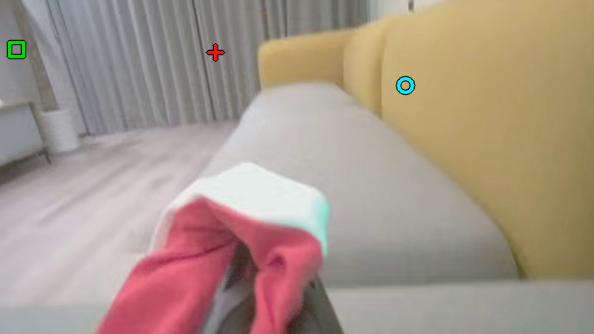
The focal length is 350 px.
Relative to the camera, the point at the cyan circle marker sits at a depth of 110.9 centimetres.
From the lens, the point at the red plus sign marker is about 346.1 centimetres away.
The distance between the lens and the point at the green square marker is 278.9 centimetres.
